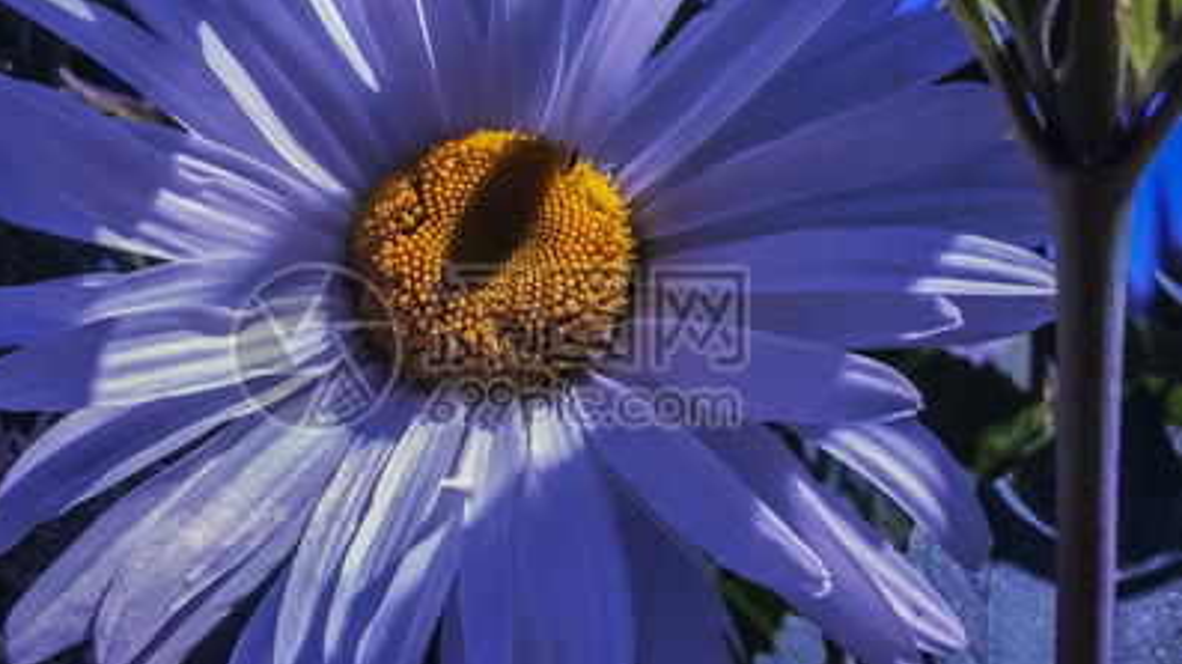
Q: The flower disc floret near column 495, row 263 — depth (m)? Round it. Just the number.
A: 0.22
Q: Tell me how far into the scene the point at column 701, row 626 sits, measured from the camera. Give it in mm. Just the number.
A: 193
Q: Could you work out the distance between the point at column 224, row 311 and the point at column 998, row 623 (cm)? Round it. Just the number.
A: 6
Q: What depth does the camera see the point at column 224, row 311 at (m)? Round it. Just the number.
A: 0.20
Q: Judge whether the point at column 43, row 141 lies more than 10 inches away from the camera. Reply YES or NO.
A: NO
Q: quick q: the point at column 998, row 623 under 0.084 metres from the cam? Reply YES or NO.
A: NO
